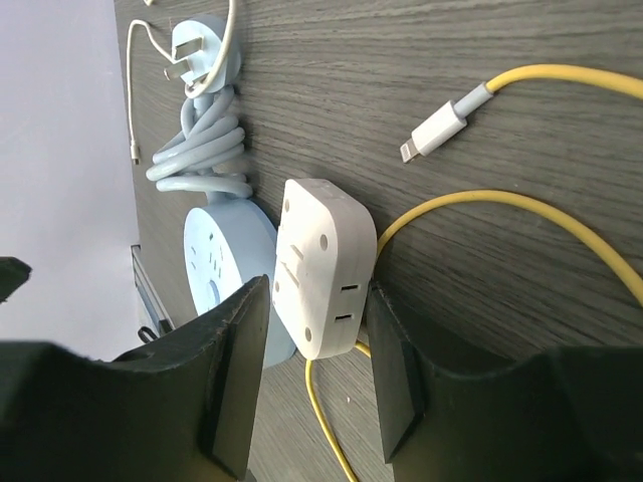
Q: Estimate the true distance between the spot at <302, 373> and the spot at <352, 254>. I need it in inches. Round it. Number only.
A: 4
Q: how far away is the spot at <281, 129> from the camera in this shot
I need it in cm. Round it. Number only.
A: 19
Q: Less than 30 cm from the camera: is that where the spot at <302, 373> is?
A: yep
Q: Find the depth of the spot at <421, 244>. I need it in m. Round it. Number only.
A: 0.13
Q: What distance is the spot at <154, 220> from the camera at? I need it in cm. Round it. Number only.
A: 48
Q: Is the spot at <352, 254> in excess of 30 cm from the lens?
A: nope
